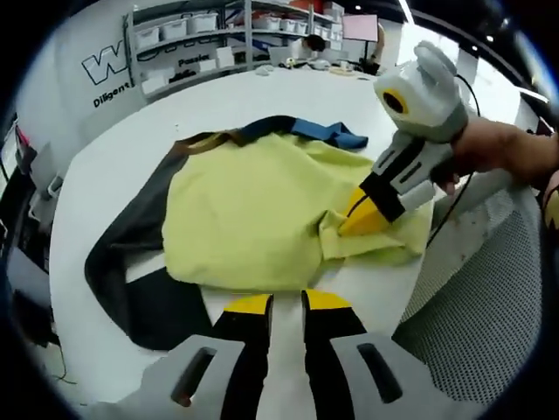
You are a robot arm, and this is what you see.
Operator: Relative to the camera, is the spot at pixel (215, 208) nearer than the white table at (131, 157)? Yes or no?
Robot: Yes
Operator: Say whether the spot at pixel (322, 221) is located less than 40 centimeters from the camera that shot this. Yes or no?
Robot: Yes
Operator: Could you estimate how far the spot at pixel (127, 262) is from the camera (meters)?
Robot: The spot at pixel (127, 262) sits about 0.167 meters away.
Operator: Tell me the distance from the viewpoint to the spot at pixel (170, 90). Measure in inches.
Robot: I'd say 66.0 inches.
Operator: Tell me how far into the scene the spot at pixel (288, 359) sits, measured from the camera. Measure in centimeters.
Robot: I'd say 12.1 centimeters.
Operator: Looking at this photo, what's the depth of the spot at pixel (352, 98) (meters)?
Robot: It's roughly 0.574 meters from the lens.
